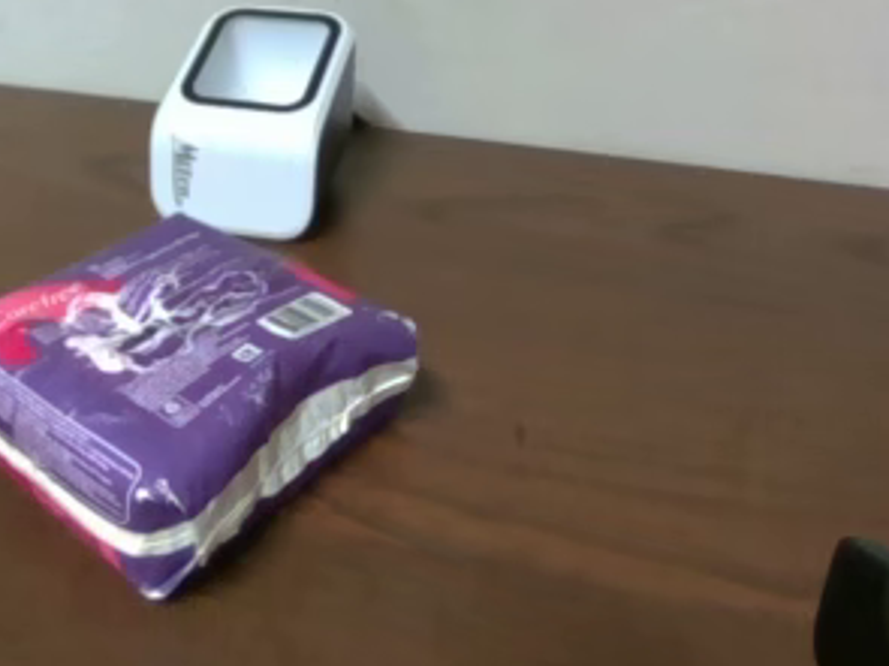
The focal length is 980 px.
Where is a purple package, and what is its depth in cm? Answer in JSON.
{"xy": [170, 378], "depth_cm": 30.7}
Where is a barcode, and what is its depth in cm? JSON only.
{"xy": [308, 311], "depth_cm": 33.9}
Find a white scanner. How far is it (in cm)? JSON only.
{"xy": [254, 109], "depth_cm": 48.4}
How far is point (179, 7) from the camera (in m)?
0.630
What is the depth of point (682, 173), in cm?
56.8
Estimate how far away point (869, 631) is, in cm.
8.8
